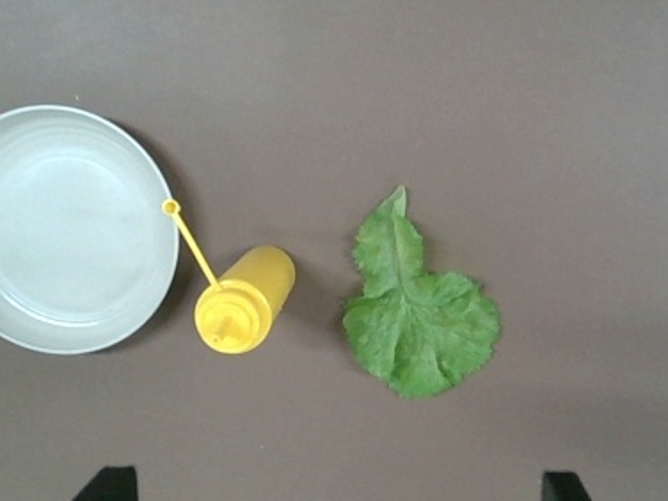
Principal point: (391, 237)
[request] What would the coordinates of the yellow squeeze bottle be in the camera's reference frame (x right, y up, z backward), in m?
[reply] (-0.091, -0.041, -0.411)
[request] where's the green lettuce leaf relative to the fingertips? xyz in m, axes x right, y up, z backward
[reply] (0.038, -0.012, -0.383)
